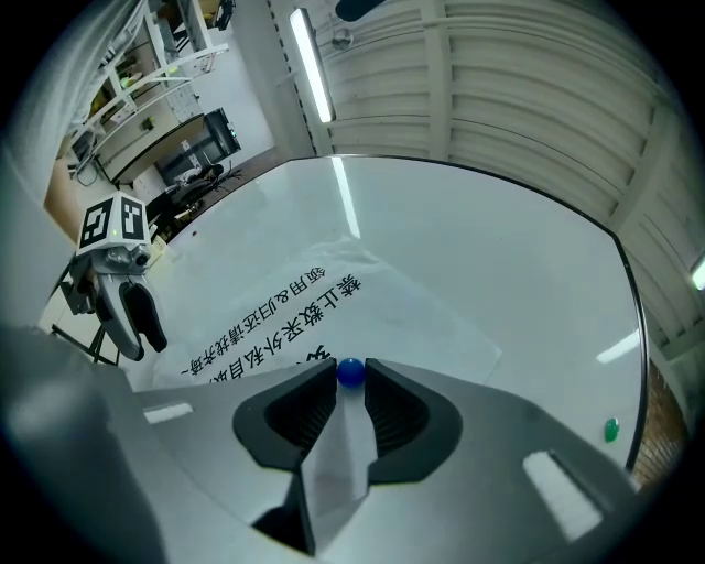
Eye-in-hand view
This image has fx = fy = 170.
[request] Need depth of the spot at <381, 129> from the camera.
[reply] 1.345 m.
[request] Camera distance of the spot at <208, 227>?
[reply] 0.387 m.
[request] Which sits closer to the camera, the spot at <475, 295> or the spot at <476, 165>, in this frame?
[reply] The spot at <475, 295>.
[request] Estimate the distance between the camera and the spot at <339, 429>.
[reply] 0.081 m.
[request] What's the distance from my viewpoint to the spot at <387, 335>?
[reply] 0.114 m.
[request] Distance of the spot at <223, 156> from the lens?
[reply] 3.780 m.
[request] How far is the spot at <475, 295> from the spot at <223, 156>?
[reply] 6.799 m.
